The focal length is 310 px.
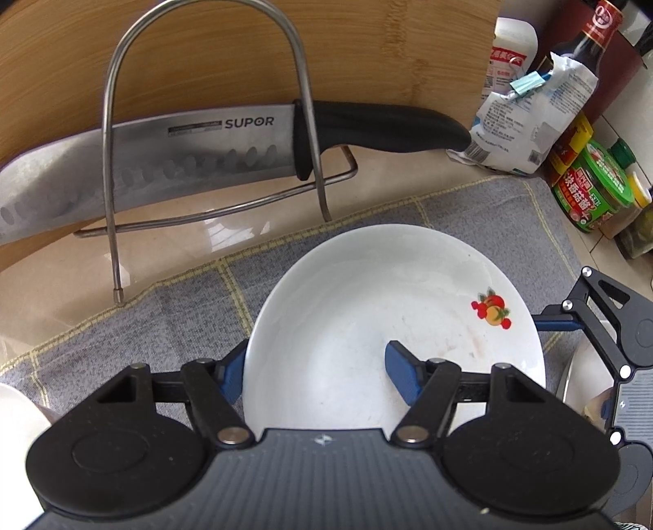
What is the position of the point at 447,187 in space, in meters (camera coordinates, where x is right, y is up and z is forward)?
(0.108, 0.075, 0.243)

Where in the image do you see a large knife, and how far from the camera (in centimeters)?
[183, 162], 11.9 centimeters

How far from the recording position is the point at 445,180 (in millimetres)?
248

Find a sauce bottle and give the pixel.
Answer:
(596,41)

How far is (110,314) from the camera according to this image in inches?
5.98

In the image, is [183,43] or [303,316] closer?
[183,43]

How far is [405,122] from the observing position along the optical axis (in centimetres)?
14.7

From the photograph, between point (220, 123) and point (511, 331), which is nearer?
point (220, 123)

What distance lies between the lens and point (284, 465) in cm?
5.2

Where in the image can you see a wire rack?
(107, 142)

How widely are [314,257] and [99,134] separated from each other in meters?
0.12

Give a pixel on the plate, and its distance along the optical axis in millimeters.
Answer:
[388,309], 167 millimeters

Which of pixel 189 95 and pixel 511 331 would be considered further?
pixel 511 331

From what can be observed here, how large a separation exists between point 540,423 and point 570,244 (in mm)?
302

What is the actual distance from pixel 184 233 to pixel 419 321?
155 mm

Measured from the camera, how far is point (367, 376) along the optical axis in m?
0.15

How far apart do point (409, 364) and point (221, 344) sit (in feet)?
0.34

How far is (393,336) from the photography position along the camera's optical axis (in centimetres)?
16.4

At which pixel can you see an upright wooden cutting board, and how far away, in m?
(326,49), 0.116 m

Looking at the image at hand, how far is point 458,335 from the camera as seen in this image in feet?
0.56

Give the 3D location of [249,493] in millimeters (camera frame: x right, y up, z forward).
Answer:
(-13, -40, 43)

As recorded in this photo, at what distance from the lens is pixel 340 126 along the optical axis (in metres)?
0.13
